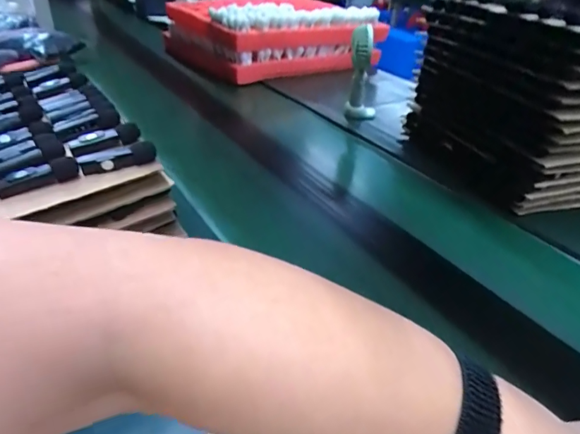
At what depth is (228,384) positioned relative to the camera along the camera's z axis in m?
0.156

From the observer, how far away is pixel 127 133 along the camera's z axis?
407 millimetres

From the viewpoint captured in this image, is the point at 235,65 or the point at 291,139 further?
the point at 291,139

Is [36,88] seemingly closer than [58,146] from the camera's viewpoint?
No

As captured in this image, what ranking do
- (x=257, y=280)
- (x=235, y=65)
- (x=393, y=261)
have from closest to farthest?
(x=257, y=280) < (x=393, y=261) < (x=235, y=65)

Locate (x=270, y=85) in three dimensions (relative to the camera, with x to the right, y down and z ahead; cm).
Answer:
(-5.3, -36.2, 116.8)

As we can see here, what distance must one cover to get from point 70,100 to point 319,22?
79.9cm

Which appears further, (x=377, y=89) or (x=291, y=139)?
(x=291, y=139)

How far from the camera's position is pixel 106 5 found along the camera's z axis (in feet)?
6.750

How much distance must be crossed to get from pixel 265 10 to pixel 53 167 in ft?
2.667

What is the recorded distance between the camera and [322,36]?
1.117m

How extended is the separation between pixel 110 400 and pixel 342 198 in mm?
790

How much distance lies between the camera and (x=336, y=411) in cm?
16.6

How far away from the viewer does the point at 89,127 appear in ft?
1.398

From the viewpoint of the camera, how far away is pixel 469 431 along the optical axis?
180 millimetres

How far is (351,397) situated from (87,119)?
400mm

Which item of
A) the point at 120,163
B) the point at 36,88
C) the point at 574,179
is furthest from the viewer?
the point at 574,179

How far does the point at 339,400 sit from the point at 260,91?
43.36 inches

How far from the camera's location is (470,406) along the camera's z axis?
0.599 ft

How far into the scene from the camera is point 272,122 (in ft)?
4.242

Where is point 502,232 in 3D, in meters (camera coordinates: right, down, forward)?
(0.357, 0.027, 0.717)

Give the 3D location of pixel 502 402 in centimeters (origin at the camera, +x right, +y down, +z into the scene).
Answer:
(9.7, 8.5, 19.3)

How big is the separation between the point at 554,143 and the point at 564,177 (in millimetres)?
77
